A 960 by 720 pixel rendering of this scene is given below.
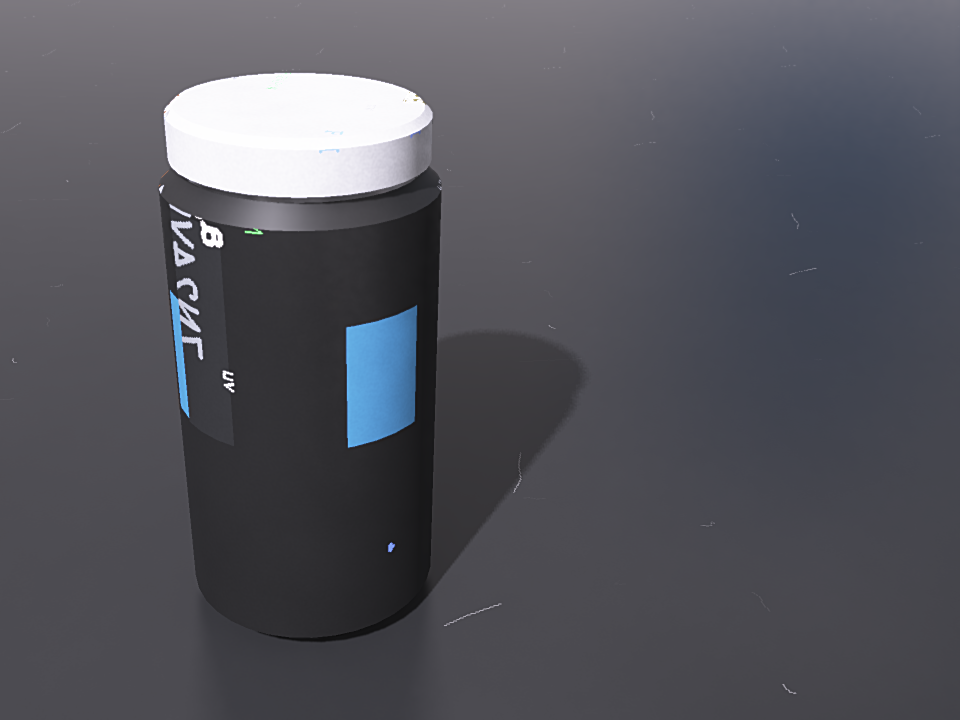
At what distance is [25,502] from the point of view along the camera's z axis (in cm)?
36.1

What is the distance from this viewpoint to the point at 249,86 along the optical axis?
27.9 centimetres

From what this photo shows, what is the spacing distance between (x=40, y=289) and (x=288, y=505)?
11.21 inches

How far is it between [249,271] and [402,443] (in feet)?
0.212

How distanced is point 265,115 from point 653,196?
441mm

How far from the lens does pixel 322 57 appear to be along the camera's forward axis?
3.149 feet

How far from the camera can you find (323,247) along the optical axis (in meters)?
0.249

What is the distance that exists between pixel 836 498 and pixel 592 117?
1.632 ft

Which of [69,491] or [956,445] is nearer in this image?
[69,491]

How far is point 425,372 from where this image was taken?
0.288m

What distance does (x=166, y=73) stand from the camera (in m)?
0.884

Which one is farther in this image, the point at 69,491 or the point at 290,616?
the point at 69,491

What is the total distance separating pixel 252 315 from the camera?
0.841ft

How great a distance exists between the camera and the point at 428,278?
10.85 inches

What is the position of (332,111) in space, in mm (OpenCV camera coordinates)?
(-35, -60, 262)

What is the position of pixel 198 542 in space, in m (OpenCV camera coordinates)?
(-0.079, 0.051, 0.306)

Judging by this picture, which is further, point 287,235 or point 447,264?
point 447,264

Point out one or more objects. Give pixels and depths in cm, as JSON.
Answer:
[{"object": "jar", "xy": [304, 344], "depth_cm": 25.9}]
